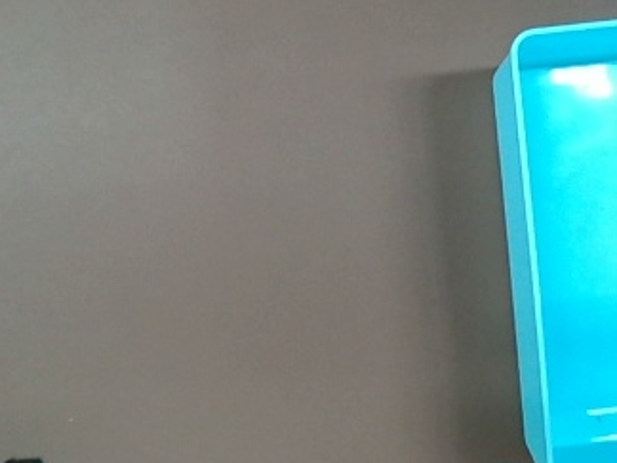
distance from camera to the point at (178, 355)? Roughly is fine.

Estimated at 23 inches.

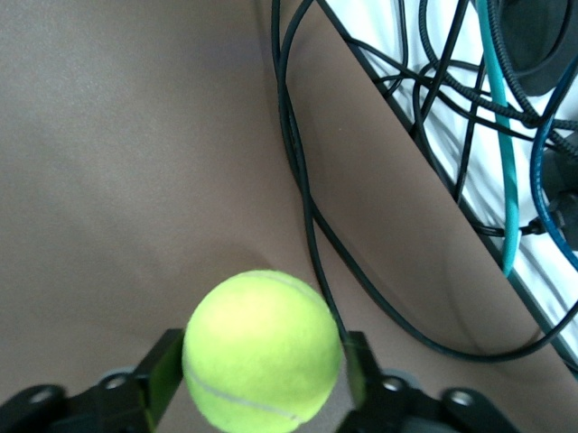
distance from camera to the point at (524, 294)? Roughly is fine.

Estimated at 10 inches.

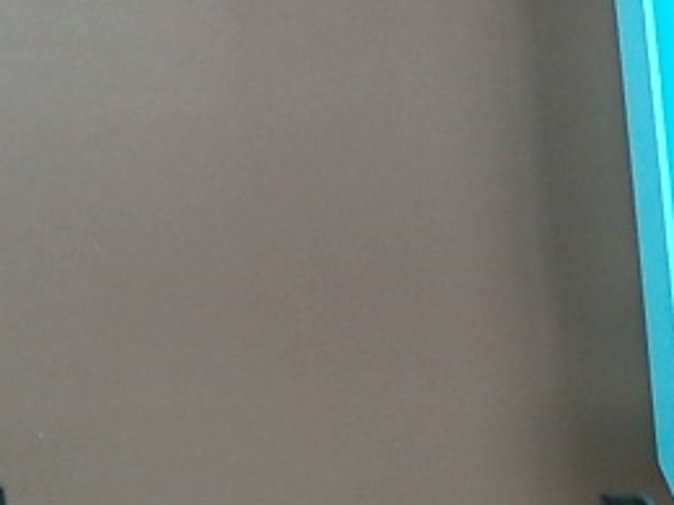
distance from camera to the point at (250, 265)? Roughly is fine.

Estimated at 23 inches.

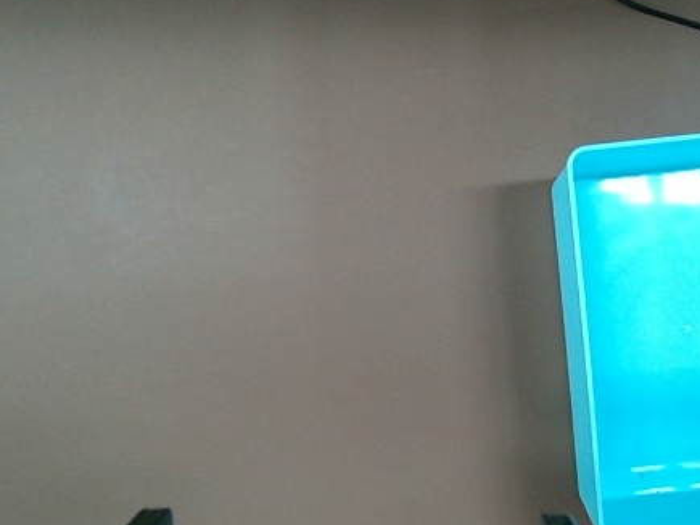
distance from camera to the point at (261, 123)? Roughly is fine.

Estimated at 23 inches.

